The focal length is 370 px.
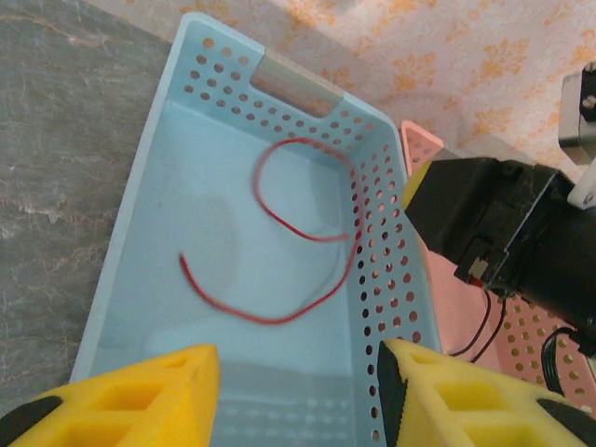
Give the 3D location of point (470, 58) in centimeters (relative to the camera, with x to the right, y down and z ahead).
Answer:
(19.2, -18.0, 39.3)

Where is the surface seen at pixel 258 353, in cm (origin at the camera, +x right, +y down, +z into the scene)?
(-2.5, 9.2, 26.0)

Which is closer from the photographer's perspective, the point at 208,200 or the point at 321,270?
the point at 208,200

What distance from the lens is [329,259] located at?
0.336 meters

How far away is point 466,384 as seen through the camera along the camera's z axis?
0.228 feet

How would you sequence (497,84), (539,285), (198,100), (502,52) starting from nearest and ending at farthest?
1. (539,285)
2. (198,100)
3. (502,52)
4. (497,84)

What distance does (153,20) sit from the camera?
34.4 centimetres

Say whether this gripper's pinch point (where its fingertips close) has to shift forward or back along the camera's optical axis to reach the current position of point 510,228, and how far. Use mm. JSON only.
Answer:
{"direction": "forward", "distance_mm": 74}

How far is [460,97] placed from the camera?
436 mm

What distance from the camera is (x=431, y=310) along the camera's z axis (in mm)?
256

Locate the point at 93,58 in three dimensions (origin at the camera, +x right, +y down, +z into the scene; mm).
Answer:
(-166, -138, 302)

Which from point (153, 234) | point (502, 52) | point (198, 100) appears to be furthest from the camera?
point (502, 52)

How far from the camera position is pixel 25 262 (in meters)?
0.211

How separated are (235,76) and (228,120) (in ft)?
0.151

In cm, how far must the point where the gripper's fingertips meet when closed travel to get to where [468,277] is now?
12.7

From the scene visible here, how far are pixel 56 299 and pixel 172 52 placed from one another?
16.7cm

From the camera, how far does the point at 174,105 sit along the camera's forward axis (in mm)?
319

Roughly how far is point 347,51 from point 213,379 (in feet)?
1.222

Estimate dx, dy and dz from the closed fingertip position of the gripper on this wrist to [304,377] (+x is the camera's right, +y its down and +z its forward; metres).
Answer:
(0.007, 0.079, 0.177)

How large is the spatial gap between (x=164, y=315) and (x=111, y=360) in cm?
4.0

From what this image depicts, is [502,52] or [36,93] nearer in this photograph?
[36,93]

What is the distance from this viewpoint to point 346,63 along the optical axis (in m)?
0.394

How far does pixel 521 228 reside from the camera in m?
0.168

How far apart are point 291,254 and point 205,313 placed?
0.093 metres

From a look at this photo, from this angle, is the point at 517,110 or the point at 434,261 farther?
the point at 517,110

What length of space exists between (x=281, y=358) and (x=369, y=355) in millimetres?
71

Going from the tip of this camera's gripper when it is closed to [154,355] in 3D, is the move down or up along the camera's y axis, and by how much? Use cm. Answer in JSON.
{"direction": "down", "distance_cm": 4.5}
